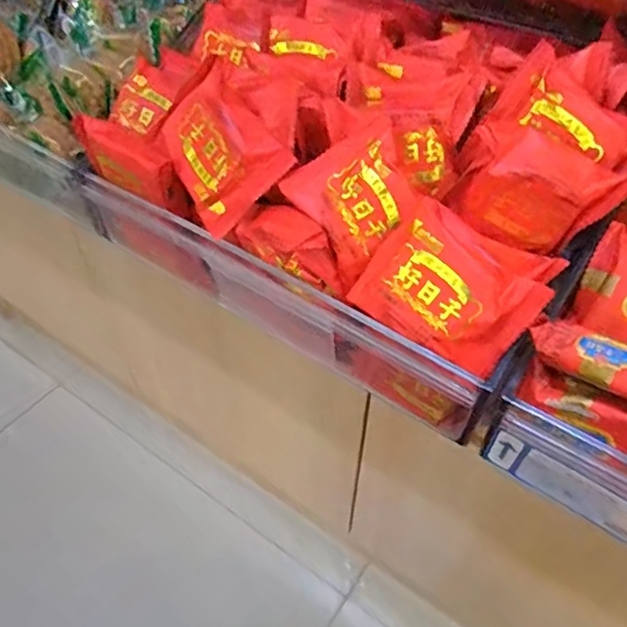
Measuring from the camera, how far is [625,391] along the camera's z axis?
0.23 m

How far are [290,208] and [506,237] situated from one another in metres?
0.11

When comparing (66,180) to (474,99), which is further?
(66,180)

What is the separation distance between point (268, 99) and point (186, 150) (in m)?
0.05

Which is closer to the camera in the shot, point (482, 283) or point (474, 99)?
point (482, 283)

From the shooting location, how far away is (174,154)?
0.32 meters

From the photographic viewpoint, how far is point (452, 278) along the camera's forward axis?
0.863 feet

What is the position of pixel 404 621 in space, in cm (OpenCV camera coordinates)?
(12.0, 40.9, 72.8)

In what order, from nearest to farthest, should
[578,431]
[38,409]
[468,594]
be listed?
[578,431] < [468,594] < [38,409]

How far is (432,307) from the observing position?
0.27 m

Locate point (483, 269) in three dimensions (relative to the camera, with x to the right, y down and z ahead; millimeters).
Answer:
(79, -20, 258)

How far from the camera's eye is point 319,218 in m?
0.29

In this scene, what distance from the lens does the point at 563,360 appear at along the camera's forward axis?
9.22 inches

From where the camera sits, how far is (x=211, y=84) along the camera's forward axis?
305 millimetres

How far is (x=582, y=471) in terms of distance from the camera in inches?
9.98

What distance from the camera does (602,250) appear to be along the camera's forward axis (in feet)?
0.89

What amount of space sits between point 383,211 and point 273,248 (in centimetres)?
6.4

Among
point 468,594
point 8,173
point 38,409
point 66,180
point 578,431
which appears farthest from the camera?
point 38,409

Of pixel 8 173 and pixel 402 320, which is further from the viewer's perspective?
pixel 8 173

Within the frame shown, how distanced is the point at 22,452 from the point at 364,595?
59.7cm

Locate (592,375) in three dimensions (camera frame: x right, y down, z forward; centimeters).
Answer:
(11.6, 2.6, 23.0)

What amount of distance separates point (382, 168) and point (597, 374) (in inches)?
5.55

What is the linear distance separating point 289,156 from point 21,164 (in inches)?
9.61
